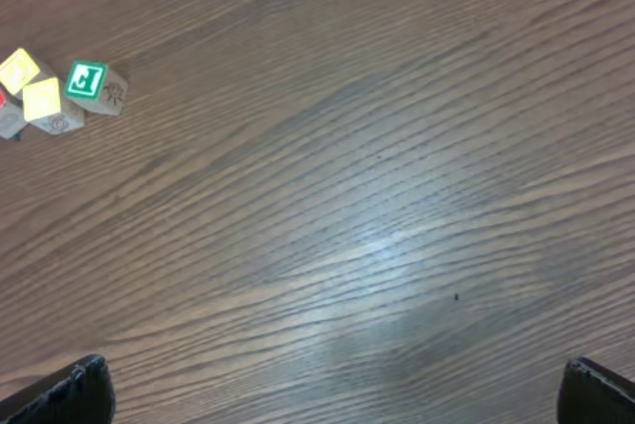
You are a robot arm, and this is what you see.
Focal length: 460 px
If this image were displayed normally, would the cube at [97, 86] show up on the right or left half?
left
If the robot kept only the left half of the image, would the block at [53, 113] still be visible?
yes
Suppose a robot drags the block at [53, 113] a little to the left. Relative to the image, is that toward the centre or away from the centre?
away from the centre
